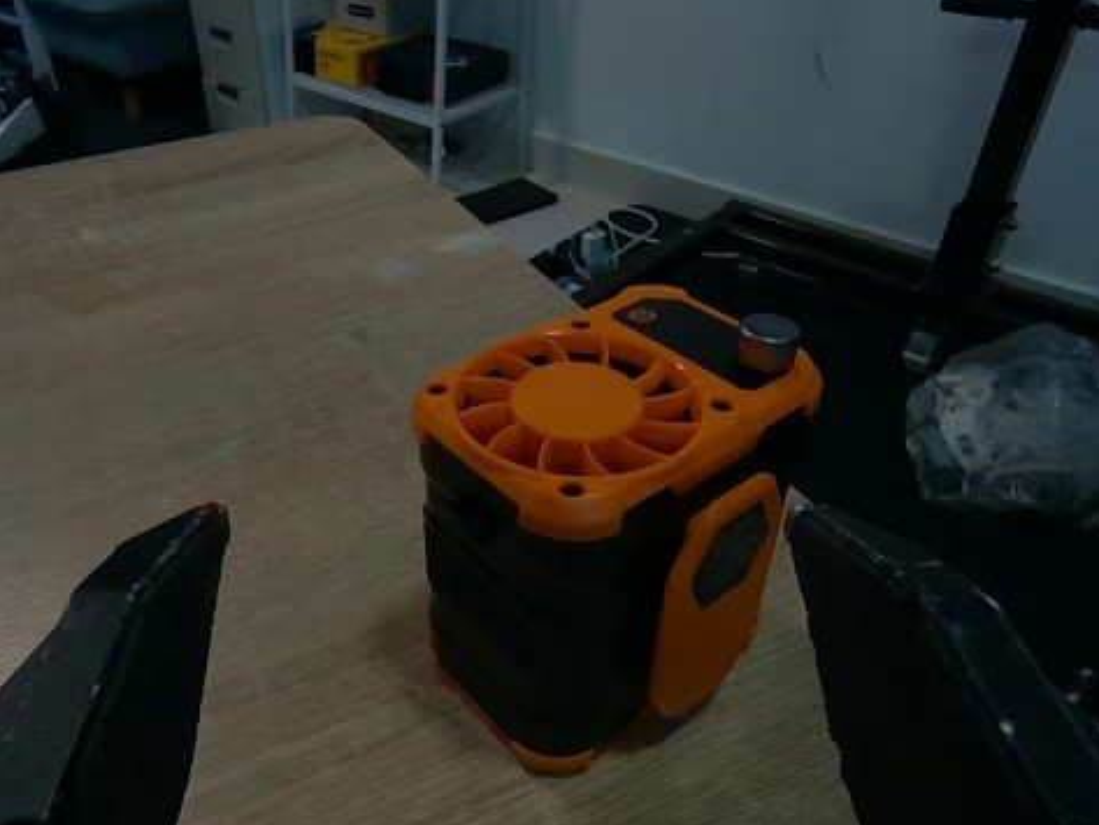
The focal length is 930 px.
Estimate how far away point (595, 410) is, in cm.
18.6
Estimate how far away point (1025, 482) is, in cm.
116.1
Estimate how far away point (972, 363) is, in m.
1.260
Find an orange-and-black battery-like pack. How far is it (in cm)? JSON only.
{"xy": [609, 449], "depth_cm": 18.0}
